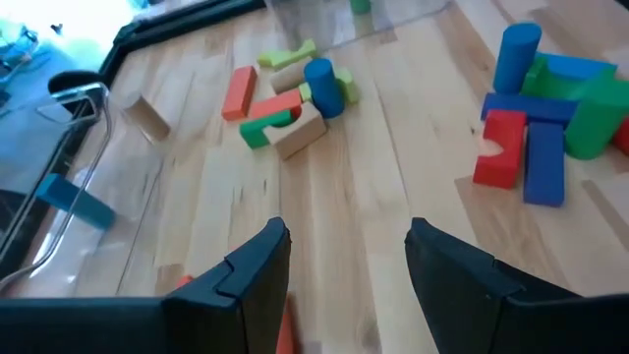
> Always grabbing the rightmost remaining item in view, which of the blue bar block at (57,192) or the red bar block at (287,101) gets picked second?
the blue bar block
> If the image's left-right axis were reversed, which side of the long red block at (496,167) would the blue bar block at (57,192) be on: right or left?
right
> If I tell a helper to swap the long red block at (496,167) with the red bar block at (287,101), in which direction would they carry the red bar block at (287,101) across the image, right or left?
right
